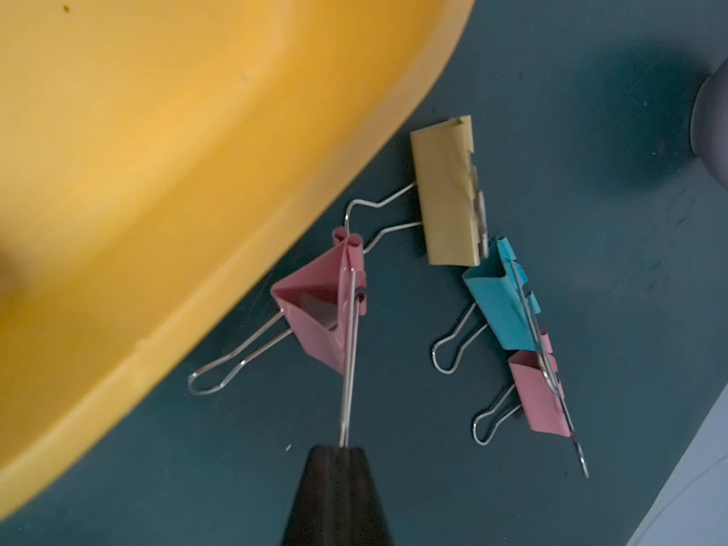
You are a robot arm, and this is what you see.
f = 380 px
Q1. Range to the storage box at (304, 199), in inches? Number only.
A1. 2.5

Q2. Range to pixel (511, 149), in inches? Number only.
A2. 7.5

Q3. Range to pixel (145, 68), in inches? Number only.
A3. 3.8

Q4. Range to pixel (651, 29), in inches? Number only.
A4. 9.3

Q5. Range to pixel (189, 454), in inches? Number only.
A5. 5.1

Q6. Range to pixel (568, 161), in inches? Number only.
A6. 8.6

